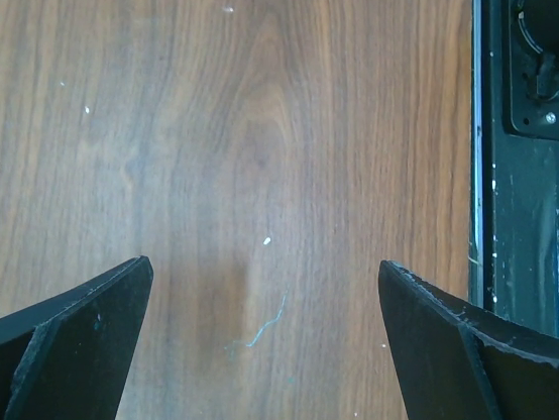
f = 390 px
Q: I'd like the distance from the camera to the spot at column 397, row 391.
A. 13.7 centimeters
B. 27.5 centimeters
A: B
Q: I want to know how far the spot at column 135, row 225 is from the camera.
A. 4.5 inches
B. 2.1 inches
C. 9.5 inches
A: C
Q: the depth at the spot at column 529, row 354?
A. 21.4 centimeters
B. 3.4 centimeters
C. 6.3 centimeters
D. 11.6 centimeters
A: C
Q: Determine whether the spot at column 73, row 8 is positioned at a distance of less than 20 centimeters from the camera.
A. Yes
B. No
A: B
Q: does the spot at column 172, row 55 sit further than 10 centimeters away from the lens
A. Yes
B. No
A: A
